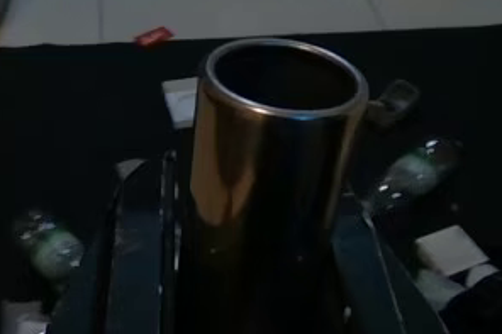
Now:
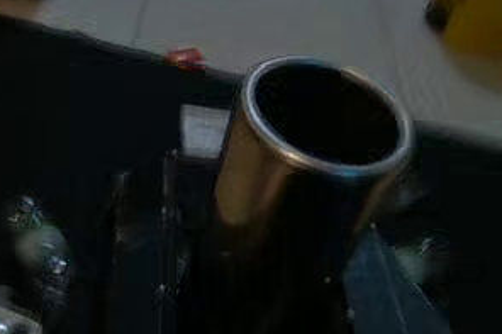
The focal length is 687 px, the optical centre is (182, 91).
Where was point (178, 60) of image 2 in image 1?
[148, 42]
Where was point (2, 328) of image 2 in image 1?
out of view
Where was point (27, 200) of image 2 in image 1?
[34, 215]
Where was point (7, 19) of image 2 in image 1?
out of view
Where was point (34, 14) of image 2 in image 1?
out of view
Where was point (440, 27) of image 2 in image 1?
out of view
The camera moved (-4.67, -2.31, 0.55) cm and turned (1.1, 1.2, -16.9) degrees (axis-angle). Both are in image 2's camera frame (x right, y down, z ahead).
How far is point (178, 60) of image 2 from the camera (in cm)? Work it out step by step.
In image 1: (148, 42)
Lens distortion: small
Without the rotation = (148, 42) rotated by (-1.1, -1.2, 16.9) degrees = (148, 45)
Parallax in x = 148 − 178 = -30 px
Pixels from centre = 148 − 182 = -34 px
Depth = (focal length × move right − pixels from centre × move ahead) / parallax = (687 × (-4.67) − (-34) × 0.55) / (-30) = (-3208.29 − (-18.7)) / (-30) = -3189.59 / (-30) = 106.3 cm
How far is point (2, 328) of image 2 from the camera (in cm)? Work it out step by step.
In image 1: out of view, so can't triangulate
Depth by eye ≈ 65.2 cm
